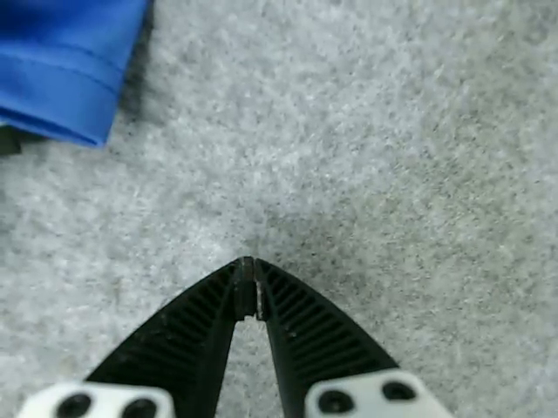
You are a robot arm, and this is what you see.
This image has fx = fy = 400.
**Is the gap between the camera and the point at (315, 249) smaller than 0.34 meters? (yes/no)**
Yes

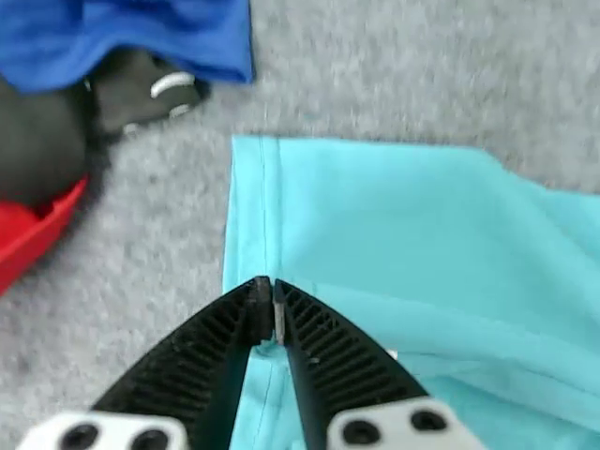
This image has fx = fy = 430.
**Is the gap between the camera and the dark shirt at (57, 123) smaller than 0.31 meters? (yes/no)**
Yes

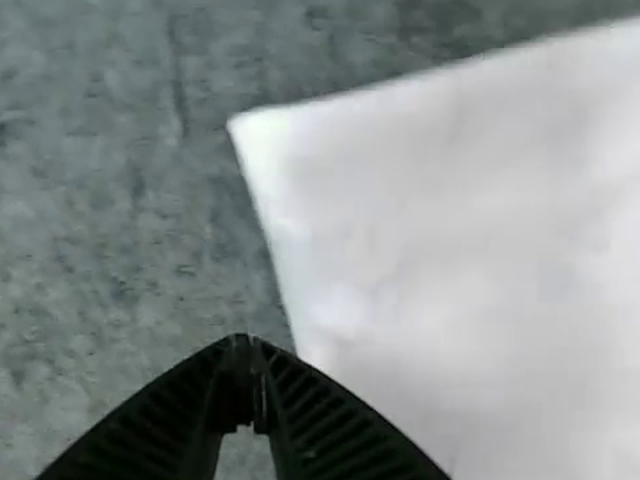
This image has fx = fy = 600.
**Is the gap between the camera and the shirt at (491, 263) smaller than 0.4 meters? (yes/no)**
Yes

